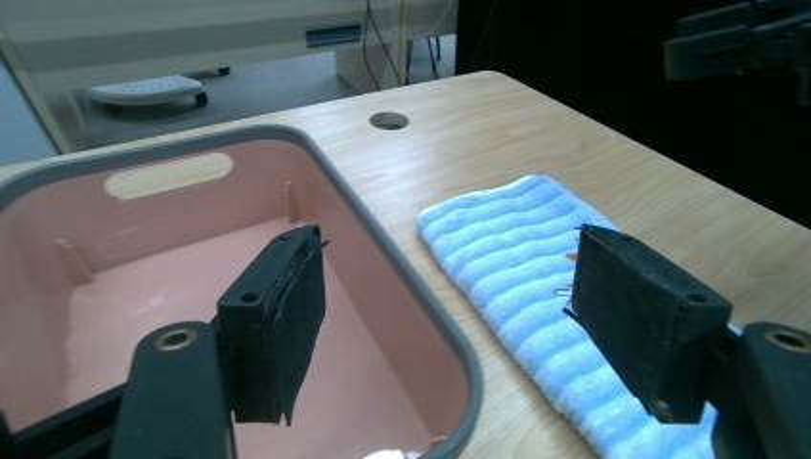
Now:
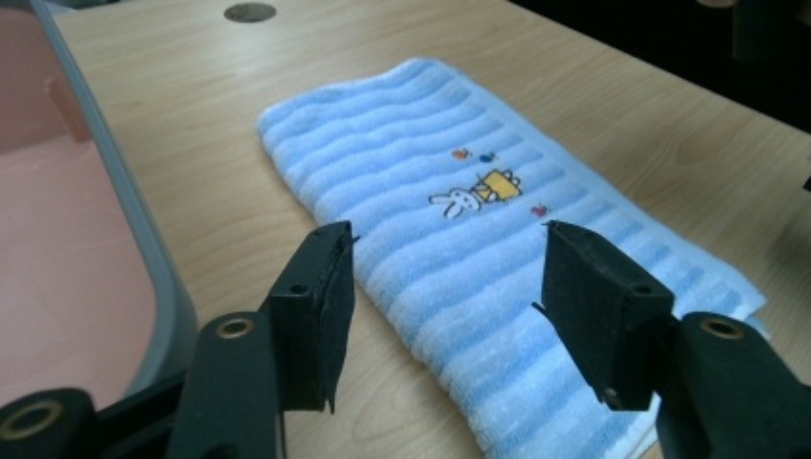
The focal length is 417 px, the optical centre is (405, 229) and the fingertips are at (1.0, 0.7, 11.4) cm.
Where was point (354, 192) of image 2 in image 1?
[501, 281]
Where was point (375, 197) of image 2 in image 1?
[517, 287]
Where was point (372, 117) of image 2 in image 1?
[502, 221]
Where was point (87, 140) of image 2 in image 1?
[299, 221]
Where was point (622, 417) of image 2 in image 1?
out of view
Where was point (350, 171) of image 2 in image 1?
[495, 265]
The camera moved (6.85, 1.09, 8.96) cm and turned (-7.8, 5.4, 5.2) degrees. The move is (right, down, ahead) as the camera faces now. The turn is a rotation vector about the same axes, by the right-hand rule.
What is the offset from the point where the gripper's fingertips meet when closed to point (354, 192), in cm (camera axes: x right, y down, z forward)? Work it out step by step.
Match in image 1: (501, 281)
Lens distortion: small
Corrected for the turn = (501, 281) rotated by (7.8, -5.4, -5.2) degrees = (462, 217)
Shift in x = 462 − 354 = 108 px
Pixels from centre = 462 − 405 = 57 px
Depth = (focal length × move right − pixels from centre × move ahead) ÷ shift = (417 × 6.85 − 57 × 8.96) ÷ 108 = (2856.45 − 510.72) ÷ 108 = 2345.73 ÷ 108 = 21.7 cm
Right of the camera = (x − centre x) × depth ÷ focal length = (354 − 405) × 21.7 ÷ 417 = -2.7 cm
Down from the camera = (y − centre y) × depth ÷ focal length = (192 − 229) × 21.7 ÷ 417 = -1.9 cm
From the fingertips = (right, down, depth) − fingertips = (-2.7, -1.9, 21.7) − (1.0, 0.7, 11.4) = (-3.7, -2.6, 10.3) cm
Between the fingers? no
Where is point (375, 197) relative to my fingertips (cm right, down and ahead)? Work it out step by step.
Match in image 1: (517, 287)
Lens distortion: small
Corrected for the turn = (517, 287) rotated by (7.8, -5.4, -5.2) degrees = (477, 221)
Shift in x = 477 − 375 = 102 px
Pixels from centre = 477 − 405 = 72 px
Depth = (focal length × move right − pixels from centre × move ahead) ÷ shift = (417 × 6.85 − 72 × 8.96) ÷ 102 = (2856.45 − 645.12) ÷ 102 = 2211.33 ÷ 102 = 21.7 cm
Right of the camera = (x − centre x) × depth ÷ focal length = (375 − 405) × 21.7 ÷ 417 = -1.6 cm
Down from the camera = (y − centre y) × depth ÷ focal length = (197 − 229) × 21.7 ÷ 417 = -1.7 cm
From the fingertips = (right, down, depth) − fingertips = (-1.6, -1.7, 21.7) − (1.0, 0.7, 11.4) = (-2.6, -2.4, 10.3) cm
Between the fingers? no
